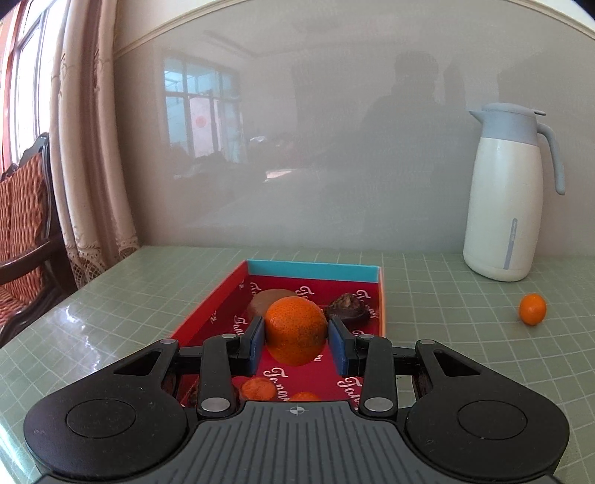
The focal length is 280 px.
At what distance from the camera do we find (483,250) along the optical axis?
34.5cm

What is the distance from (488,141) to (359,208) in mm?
255

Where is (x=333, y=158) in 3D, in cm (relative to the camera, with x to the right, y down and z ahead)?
(6.4, -17.2, 46.2)

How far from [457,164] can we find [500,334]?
0.299 meters

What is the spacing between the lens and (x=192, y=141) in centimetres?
51.8

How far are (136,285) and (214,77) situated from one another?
1.382 feet

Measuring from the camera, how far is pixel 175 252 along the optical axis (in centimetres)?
53.6

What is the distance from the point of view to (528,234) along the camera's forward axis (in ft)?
0.978

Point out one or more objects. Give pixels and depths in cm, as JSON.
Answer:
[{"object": "red box", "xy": [381, 297], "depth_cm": 24.7}, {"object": "brown fruits", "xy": [345, 307], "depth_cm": 28.4}, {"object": "small orange", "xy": [532, 309], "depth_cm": 23.0}]

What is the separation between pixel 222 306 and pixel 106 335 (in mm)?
174

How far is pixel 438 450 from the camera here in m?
0.041

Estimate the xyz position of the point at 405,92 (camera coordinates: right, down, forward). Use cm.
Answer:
(18.2, -27.8, 38.2)

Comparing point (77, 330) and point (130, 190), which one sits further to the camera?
point (130, 190)

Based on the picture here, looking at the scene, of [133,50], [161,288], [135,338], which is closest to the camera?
[135,338]

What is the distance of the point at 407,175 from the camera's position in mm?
437

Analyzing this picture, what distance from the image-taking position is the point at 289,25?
1.246 ft

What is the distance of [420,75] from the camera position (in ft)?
1.185
